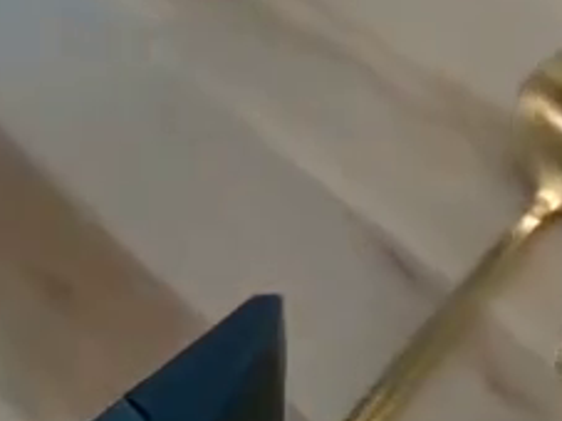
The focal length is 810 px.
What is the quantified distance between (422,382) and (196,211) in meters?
0.070

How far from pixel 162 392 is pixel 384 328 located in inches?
4.40

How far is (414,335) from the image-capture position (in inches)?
7.06

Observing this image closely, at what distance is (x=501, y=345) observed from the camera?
17.4 centimetres

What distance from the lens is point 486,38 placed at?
0.205 metres

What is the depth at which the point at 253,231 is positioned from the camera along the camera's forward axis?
0.198m

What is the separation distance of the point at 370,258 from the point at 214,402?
119 millimetres

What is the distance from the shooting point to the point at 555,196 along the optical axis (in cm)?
18.2

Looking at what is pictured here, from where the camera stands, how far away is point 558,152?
0.602 feet

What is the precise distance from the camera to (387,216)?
19.2 cm

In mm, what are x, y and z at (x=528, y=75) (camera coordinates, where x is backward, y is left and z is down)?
(-198, -63, -34)

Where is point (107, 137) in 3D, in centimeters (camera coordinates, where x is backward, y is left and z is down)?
(-21.9, 4.5, -1.9)

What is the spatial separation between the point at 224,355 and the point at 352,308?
104 millimetres

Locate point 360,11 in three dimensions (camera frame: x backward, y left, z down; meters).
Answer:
(-0.217, -0.022, -0.055)

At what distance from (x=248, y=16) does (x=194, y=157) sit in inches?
1.76

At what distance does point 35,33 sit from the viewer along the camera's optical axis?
0.239 meters

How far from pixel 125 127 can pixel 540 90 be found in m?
0.109

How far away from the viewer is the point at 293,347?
185mm
